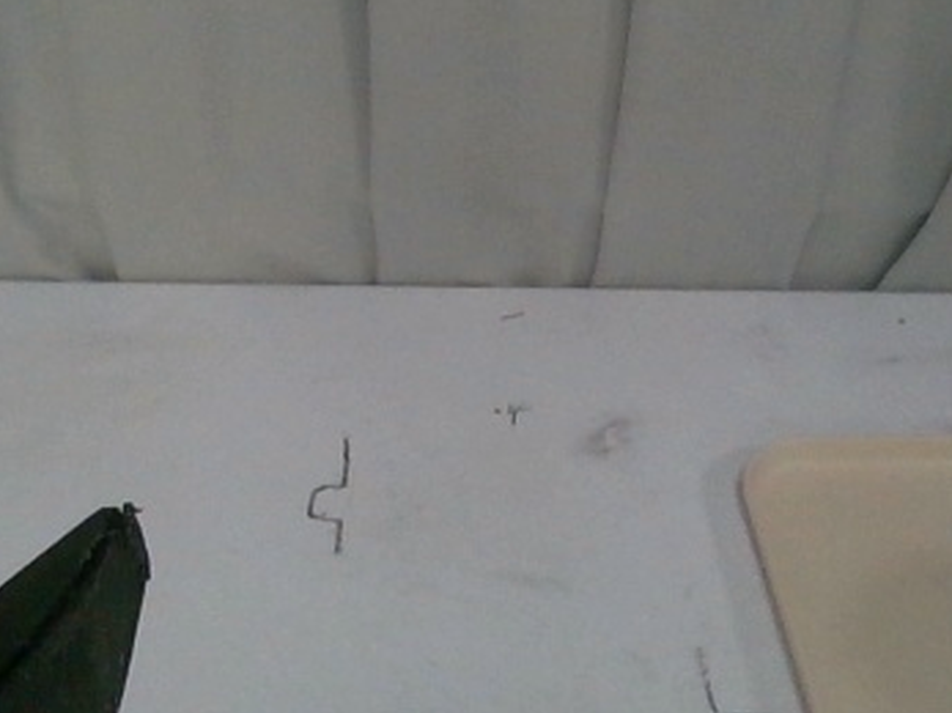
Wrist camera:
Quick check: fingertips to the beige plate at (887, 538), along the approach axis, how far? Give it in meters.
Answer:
0.259 m from the fingertips.
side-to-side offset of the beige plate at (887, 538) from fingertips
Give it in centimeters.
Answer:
Just about 16.8 cm to the right.
